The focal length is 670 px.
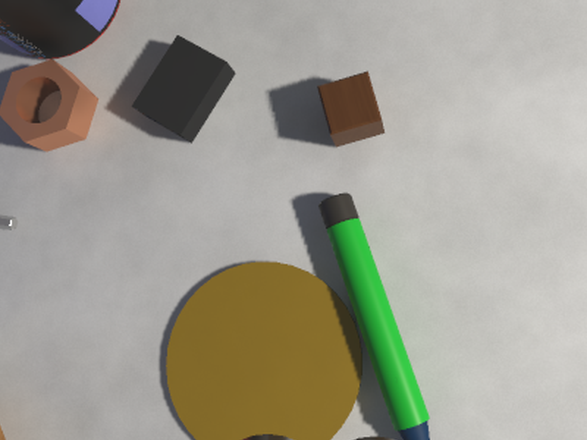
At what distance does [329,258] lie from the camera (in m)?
0.32

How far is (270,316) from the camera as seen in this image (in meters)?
0.32

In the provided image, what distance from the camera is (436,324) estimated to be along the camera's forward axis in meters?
0.31

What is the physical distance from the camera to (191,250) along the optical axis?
0.33m

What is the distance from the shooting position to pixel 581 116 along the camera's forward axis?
0.31 metres

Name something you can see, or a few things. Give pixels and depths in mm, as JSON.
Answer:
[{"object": "block", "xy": [351, 109], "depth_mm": 303}, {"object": "marker", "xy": [377, 326], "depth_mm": 296}, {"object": "nut", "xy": [30, 101], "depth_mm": 352}, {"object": "coaster", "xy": [264, 358], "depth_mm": 316}]

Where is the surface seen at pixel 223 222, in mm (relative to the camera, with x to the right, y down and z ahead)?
(-34, 1, 333)

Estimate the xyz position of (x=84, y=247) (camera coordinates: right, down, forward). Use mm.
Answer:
(-105, 13, 345)

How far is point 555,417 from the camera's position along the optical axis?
0.29m

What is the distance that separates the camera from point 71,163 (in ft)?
1.16

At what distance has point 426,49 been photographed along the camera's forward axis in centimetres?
32.6
